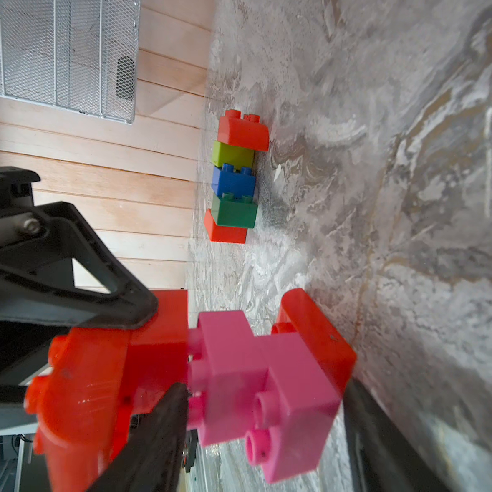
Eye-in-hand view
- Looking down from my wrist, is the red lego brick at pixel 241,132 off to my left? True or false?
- True.
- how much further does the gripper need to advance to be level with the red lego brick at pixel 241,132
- 158 mm.
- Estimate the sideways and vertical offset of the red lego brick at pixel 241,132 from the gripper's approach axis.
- 23 mm left / 60 mm up.
